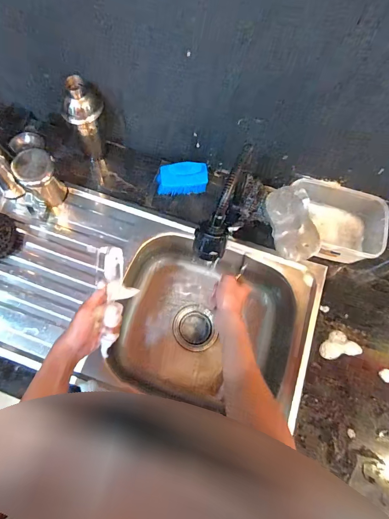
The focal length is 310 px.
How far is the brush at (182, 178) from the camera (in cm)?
71.7
